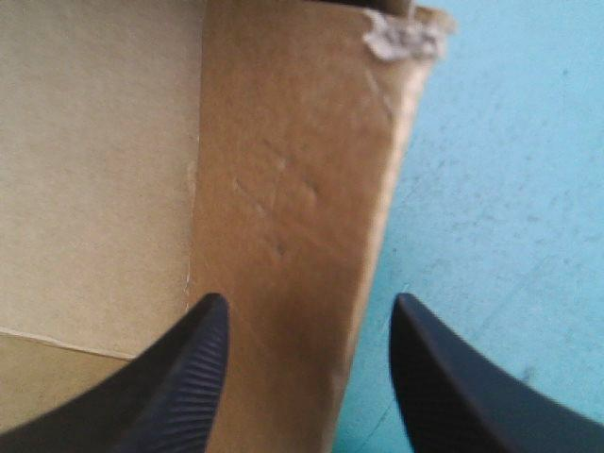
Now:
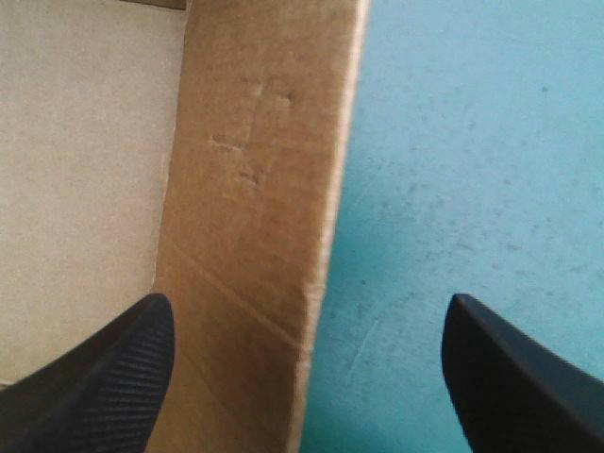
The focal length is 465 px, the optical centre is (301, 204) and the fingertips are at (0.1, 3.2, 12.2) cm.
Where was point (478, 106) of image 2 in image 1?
[504, 87]
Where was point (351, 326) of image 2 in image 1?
[383, 290]
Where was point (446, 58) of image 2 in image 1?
[476, 44]
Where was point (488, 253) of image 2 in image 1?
[510, 223]
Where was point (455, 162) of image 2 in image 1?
[481, 140]
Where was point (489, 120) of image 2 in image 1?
[513, 100]
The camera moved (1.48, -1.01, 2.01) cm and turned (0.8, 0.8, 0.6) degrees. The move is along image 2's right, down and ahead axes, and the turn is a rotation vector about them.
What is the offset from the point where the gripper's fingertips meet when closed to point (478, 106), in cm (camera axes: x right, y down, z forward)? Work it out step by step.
Match in image 1: (504, 87)
Lens distortion: small, but the parallax is too slight for a reliable depth
Depth by eye: about 20.6 cm
Right of the camera = (x - centre x) * depth / focal length = (478 - 301) * 20.6 / 465 = 7.8 cm
Down from the camera = (y - centre y) * depth / focal length = (106 - 204) * 20.6 / 465 = -4.3 cm
Offset = (right, down, depth) - fingertips = (7.8, -4.3, 20.6) - (0.1, 3.2, 12.2) = (7.7, -7.5, 8.4) cm
Between the fingers? no
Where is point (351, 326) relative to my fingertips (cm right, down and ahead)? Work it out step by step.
Match in image 1: (383, 290)
Lens distortion: small
With the camera's turn undone = (383, 290) rotated by (-0.8, -0.8, -0.6) degrees = (377, 296)
Shift in y = 296 - 326 = -30 px
Pixels from centre = 296 - 204 = 92 px
Depth = (focal length * move down - pixels from centre * move ahead) / shift = (465 * (-1.01) - 92 * 2.01) / (-30) = (-469.65 - 184.92) / (-30) = -654.57 / (-30) = 21.8 cm
Right of the camera = (x - centre x) * depth / focal length = (351 - 301) * 21.8 / 465 = 2.3 cm
Down from the camera = (y - centre y) * depth / focal length = (326 - 204) * 21.8 / 465 = 5.7 cm
Offset = (right, down, depth) - fingertips = (2.3, 5.7, 21.8) - (0.1, 3.2, 12.2) = (2.2, 2.5, 9.6) cm
Between the fingers? no
